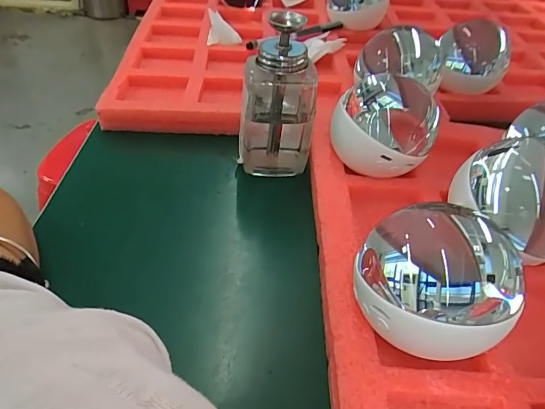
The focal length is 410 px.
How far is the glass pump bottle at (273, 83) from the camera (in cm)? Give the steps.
Edges: (286, 10), (273, 177)
Actual size ≈ 13.5 cm
Size in pixels = sqrt((286 - 273)^2 + (177 - 10)^2) = 168 px
Depth = focal length * actual size / size in pixels = 410 * 13.5 / 168 = 32.9 cm
